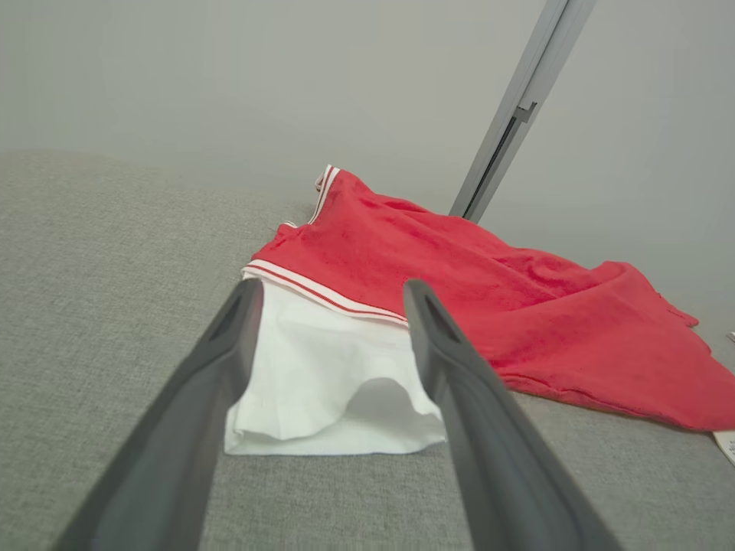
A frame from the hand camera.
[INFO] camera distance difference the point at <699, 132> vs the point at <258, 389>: 18.2 inches
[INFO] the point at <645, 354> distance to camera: 12.4 inches
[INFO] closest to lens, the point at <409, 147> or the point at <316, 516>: the point at <316, 516>
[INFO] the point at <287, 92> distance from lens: 24.4 inches
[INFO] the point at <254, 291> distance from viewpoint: 3.8 inches
